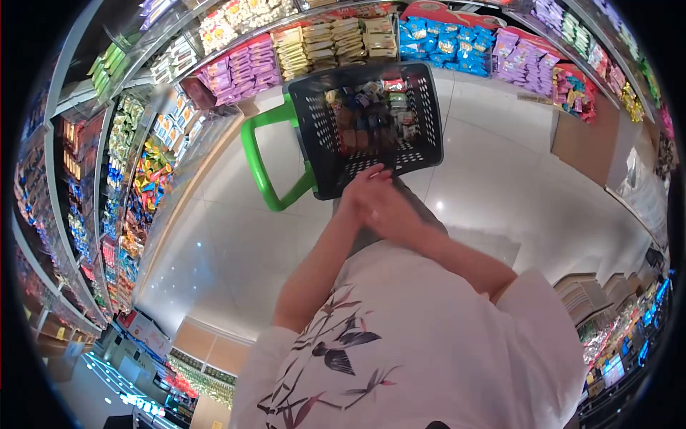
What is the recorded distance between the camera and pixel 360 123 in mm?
892

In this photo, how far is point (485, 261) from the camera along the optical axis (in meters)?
0.342

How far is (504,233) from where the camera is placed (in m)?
1.511

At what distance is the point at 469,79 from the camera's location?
88.3cm

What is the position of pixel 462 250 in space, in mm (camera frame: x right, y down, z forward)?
(199, 56, 353)

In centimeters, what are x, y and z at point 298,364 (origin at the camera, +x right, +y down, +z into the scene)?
(-5.1, 14.2, 17.6)

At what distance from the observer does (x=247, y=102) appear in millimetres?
976

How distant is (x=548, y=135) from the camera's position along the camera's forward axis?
0.928m

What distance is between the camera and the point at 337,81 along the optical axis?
720 mm

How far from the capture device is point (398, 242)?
0.388m

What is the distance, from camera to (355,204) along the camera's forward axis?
39.2 centimetres
